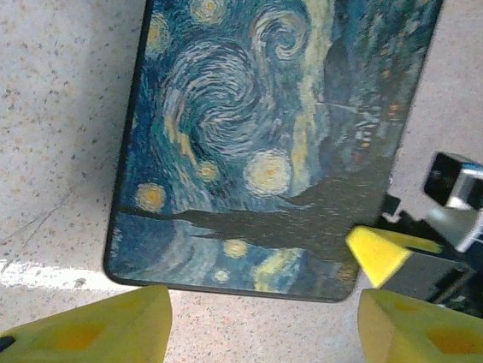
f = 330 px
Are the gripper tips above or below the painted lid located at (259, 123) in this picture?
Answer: The gripper tips appear below the painted lid located at (259, 123) in the picture.
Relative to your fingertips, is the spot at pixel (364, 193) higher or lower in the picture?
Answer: In the picture, the spot at pixel (364, 193) appears higher than the fingertips.
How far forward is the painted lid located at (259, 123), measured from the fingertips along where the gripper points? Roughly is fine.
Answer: Around 13 cm to go.
